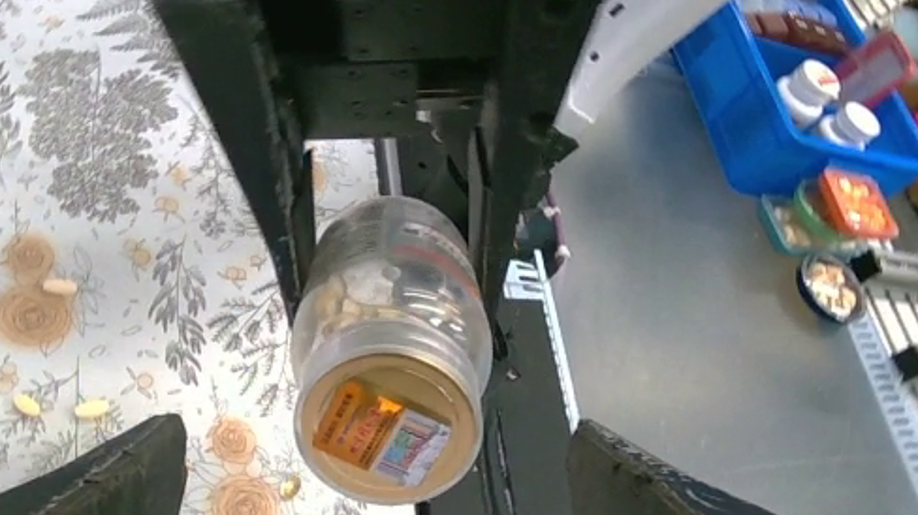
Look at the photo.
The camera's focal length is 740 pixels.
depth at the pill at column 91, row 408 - 425 mm
